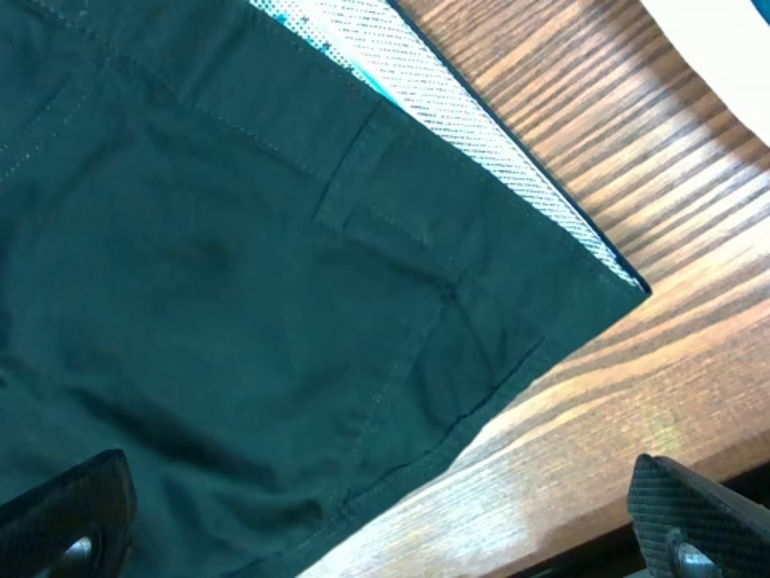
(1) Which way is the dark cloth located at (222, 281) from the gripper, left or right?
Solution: Confirmed: left.
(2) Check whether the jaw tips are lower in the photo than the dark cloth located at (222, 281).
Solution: Yes.
